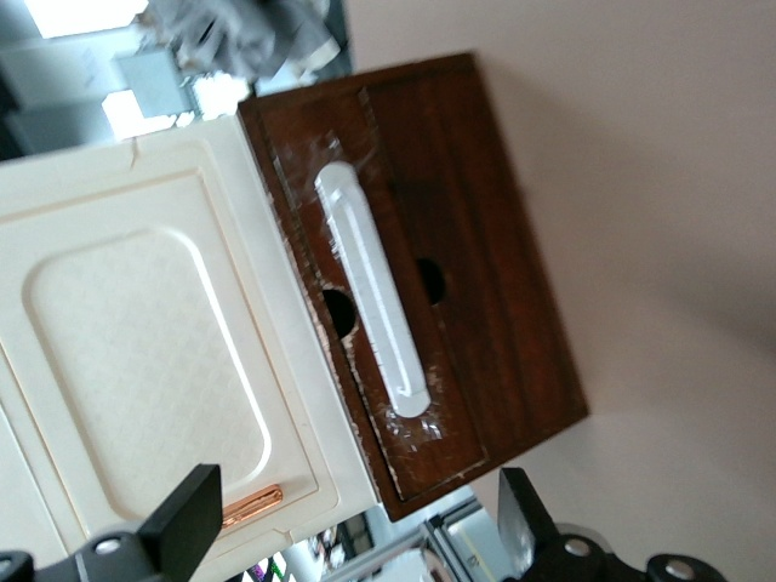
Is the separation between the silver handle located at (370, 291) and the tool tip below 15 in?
yes
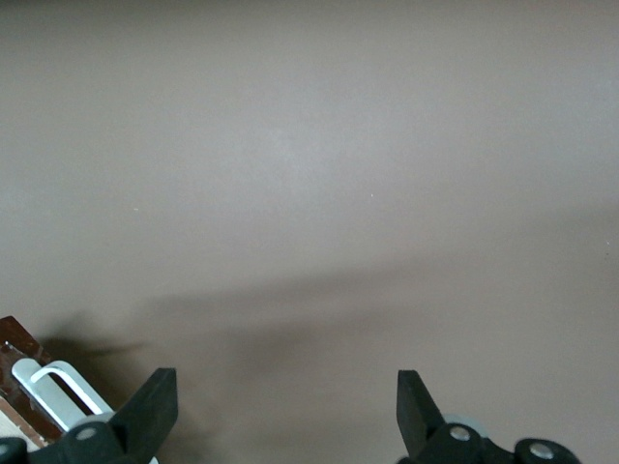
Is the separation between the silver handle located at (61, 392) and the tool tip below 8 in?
no
